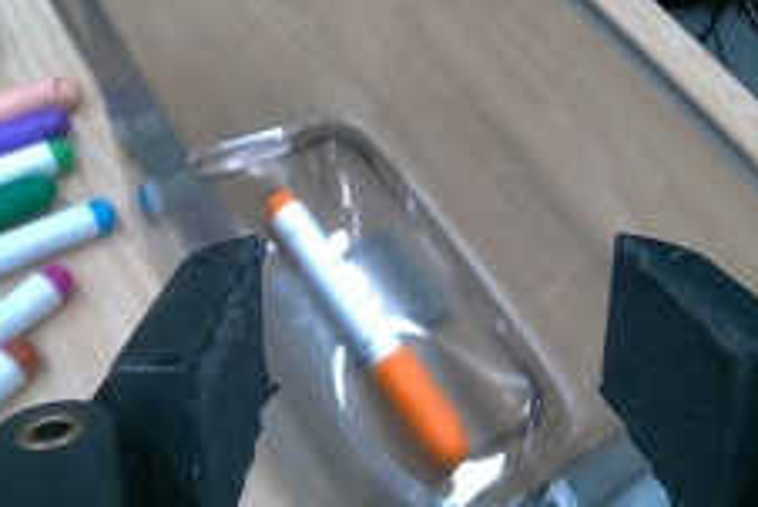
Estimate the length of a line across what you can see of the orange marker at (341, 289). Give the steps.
True span ~ 14.0 cm
Endpoints: (274, 194), (462, 460)
Span in the image = sqrt((462 - 274)**2 + (460 - 194)**2) = 326 px
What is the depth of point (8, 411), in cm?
26.2
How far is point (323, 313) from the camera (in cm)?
30.7
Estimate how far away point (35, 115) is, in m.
0.320
